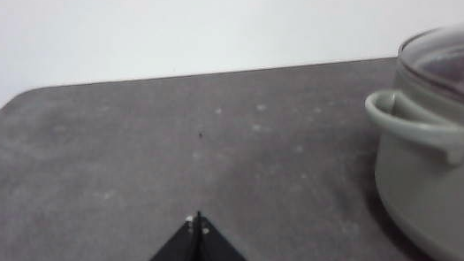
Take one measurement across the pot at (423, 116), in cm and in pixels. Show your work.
True size: about 17.8 cm
Edges: (419, 34), (419, 246)
Size in pixels = 246 - 34 = 212 px
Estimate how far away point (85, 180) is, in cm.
46.2
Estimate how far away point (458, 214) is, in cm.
25.1
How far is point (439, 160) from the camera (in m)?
0.25
